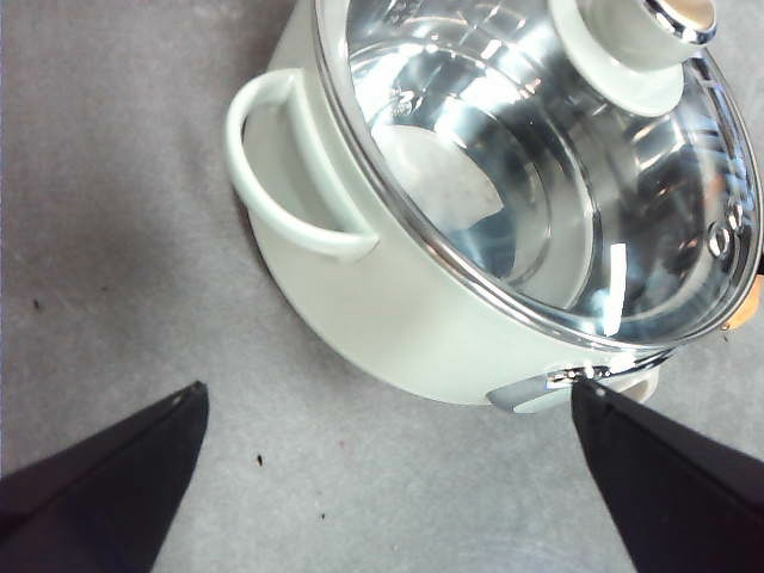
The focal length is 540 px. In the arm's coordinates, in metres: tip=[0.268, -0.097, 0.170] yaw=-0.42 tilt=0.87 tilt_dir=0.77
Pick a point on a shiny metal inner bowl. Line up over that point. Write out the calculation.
Shiny metal inner bowl: pixel (500, 202)
Going straight down, the gripper lands at: (259, 468)
Gap right in the image ≈ 0.145 m
Gap up in the image ≈ 0.181 m
Image right, in the arm's axes = (cos(yaw), sin(yaw)) = (cos(-0.42), sin(-0.42)) = (0.913, -0.408)
Image up, in the arm's axes = (-sin(yaw), cos(yaw)) = (0.408, 0.913)
Move = gap right × image right + gap up × image up = 0.145 × (0.913, -0.408) + 0.181 × (0.408, 0.913) = (0.206, 0.106) m
New position = tip + move = (0.268, -0.097) + (0.206, 0.106) = (0.474, 0.009) m
Distance to move = √(0.206² + 0.106²) = 0.232 m
Lined up before the move (within 0.02 m)? 0.232 ≥ 0.02, so no
